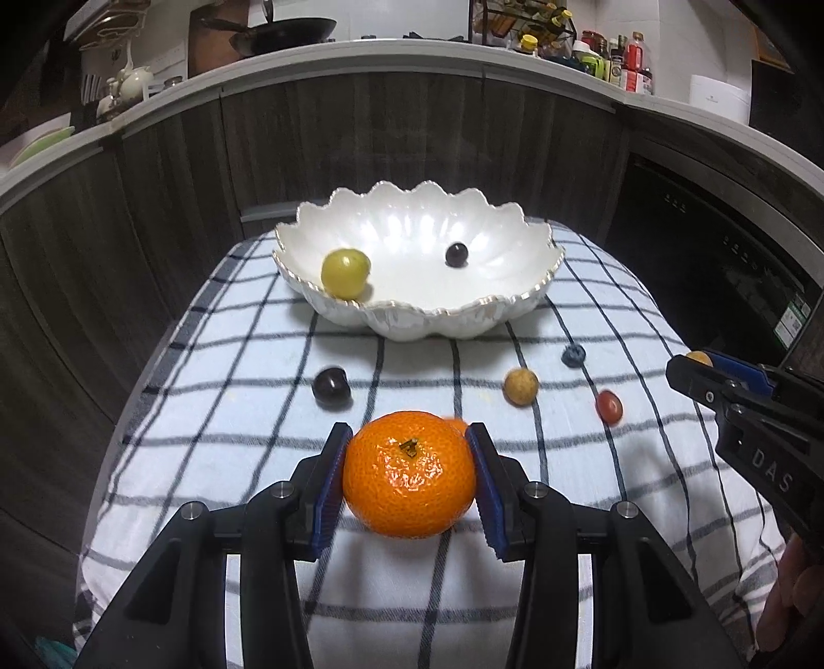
Operator: How much is the width of the small dark grape at x=330, y=386? Round it. Spell it out.
Robot: One inch.
Operator: How far away does the red cherry tomato sit from the point where this was shot? Round it. Spell it out.
Robot: Eight inches.
